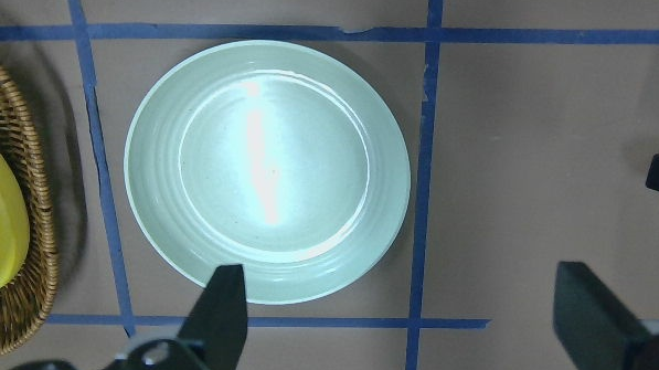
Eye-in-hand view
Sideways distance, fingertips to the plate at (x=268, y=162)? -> Probably 0.084 meters to the left.
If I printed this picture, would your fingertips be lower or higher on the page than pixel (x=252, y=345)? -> The fingertips are higher in the picture.
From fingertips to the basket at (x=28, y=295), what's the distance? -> Looks like 0.361 meters.
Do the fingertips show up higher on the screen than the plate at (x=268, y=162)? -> No.
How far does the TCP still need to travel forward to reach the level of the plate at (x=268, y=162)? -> That'd be 0.214 meters.
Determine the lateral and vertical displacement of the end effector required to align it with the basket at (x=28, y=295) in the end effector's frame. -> Go 0.271 meters to the left and 0.117 meters down.
